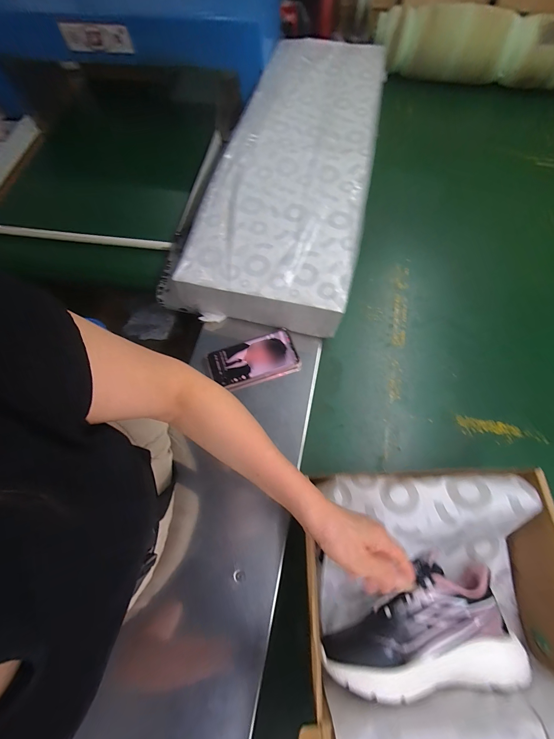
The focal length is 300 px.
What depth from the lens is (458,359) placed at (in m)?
0.59

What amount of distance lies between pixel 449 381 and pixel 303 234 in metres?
0.40

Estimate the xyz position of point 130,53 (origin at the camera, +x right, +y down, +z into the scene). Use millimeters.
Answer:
(-412, -889, 835)

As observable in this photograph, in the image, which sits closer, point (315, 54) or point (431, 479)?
point (431, 479)

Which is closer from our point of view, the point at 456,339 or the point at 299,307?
the point at 299,307

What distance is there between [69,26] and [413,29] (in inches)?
37.56

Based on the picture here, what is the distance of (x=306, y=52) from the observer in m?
0.83

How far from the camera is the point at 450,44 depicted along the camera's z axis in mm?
855

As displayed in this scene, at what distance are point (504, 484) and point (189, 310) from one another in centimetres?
68.5

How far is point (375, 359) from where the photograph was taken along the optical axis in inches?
23.34

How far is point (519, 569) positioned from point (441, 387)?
29.2 cm

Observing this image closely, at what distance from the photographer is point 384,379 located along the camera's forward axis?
1.889 ft

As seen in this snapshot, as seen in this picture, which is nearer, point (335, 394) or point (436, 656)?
point (436, 656)

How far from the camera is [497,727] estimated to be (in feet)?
0.99

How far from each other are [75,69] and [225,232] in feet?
3.63

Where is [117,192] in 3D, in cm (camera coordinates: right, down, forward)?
(-48.5, -53.8, 90.4)

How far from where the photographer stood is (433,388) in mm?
572

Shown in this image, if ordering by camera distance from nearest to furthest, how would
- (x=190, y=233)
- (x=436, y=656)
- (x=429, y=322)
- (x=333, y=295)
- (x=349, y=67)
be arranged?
(x=436, y=656) → (x=333, y=295) → (x=190, y=233) → (x=429, y=322) → (x=349, y=67)

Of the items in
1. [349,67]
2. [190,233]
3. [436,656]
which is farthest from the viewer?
[349,67]

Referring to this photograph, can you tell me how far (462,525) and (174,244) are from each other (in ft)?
2.64

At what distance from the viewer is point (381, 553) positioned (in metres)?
0.30

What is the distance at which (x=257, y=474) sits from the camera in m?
0.32

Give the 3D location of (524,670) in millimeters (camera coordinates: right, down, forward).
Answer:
(289, 351, 347)
